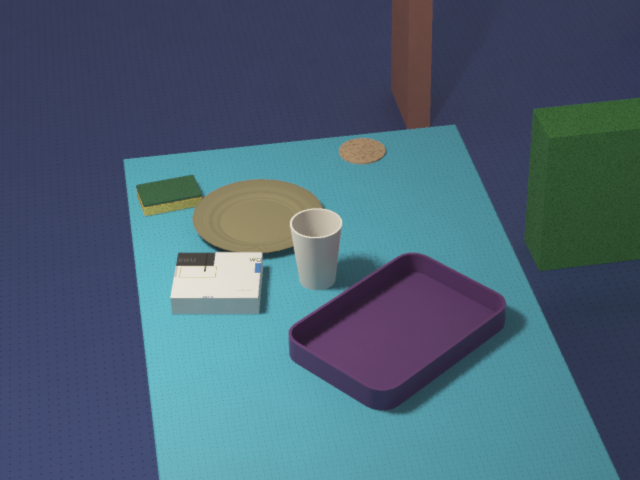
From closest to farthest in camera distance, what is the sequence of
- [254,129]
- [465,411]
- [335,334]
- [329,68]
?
[465,411], [335,334], [254,129], [329,68]

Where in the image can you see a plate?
[252, 215]

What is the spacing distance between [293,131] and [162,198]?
1798 mm

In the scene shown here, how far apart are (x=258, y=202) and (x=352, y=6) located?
2.51m

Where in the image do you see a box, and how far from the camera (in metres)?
(217, 283), 2.456 metres

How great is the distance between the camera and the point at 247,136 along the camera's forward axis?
443.0 cm

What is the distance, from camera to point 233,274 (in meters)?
2.48

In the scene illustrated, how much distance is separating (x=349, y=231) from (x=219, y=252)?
0.24m

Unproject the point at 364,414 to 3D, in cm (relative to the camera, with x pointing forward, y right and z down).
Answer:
(224.2, 6.6, 25.7)

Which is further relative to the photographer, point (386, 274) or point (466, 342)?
point (386, 274)

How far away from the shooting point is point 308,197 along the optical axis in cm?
268.9

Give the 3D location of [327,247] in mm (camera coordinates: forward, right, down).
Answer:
(2435, 12, 12)

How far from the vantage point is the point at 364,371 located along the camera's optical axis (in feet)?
7.60

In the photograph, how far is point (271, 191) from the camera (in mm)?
2715

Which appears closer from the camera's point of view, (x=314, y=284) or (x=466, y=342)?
(x=466, y=342)

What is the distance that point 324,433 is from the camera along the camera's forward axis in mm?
2211

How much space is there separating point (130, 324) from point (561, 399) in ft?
5.50

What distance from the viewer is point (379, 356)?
7.695 ft

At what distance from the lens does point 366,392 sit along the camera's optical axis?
224.0cm
